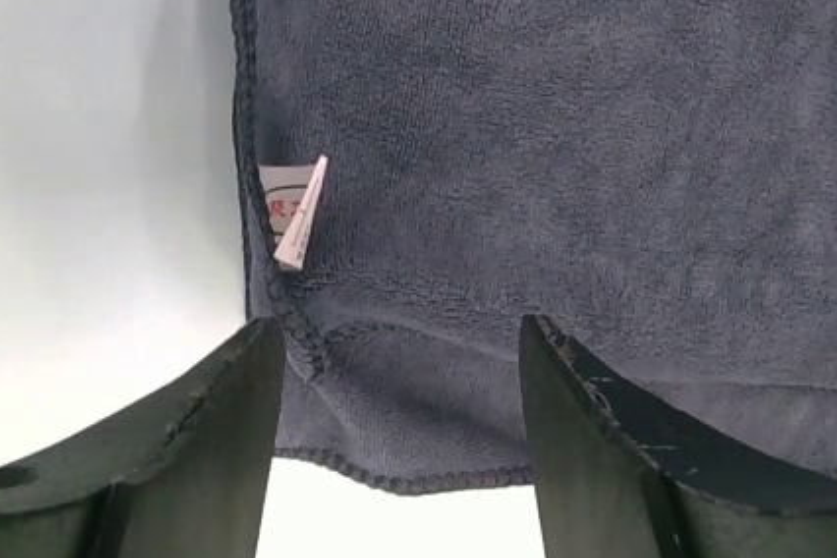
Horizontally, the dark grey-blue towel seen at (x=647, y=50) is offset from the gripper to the right.
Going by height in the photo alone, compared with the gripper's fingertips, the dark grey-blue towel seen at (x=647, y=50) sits higher.
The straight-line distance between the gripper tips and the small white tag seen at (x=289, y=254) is 0.033 meters.
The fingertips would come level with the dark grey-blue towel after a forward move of 0.069 meters.
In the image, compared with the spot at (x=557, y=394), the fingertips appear higher.
